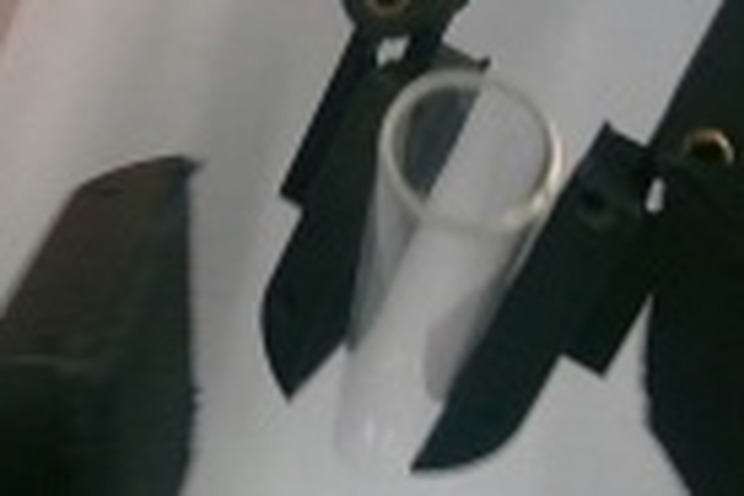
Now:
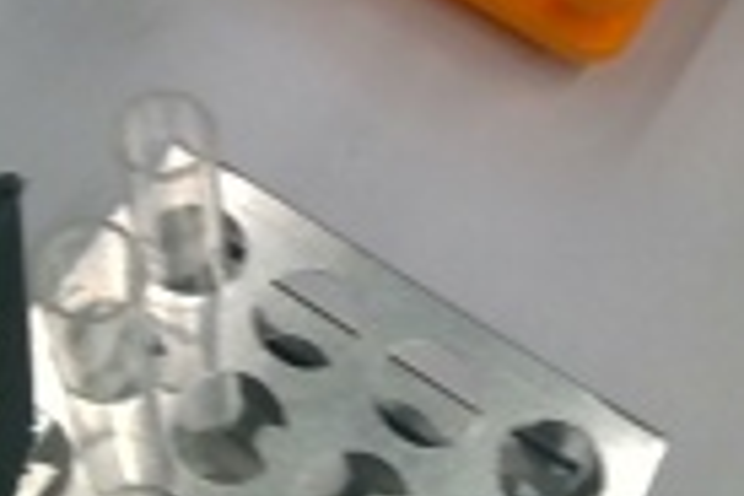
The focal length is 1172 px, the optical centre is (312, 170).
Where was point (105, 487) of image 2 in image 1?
out of view
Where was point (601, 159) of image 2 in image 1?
out of view
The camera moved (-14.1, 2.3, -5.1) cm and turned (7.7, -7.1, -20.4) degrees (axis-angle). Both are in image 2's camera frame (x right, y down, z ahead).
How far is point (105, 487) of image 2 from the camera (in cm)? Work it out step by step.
In image 1: out of view, so can't triangulate
Depth by eye ≈ 17.8 cm
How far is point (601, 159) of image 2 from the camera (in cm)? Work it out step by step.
In image 1: out of view, so can't triangulate
Depth by eye ≈ 31.3 cm
